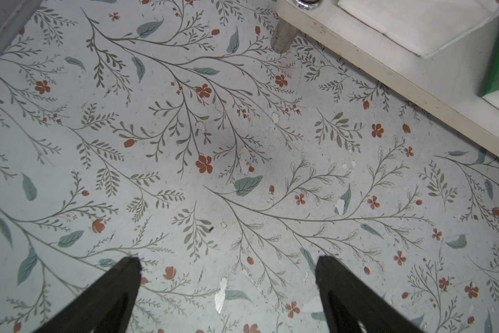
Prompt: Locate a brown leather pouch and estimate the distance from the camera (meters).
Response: not in view

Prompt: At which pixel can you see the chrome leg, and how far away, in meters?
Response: (283,38), 0.208 meters

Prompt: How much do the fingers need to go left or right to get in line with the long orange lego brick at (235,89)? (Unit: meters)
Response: not in this picture

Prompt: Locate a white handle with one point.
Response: white handle not found

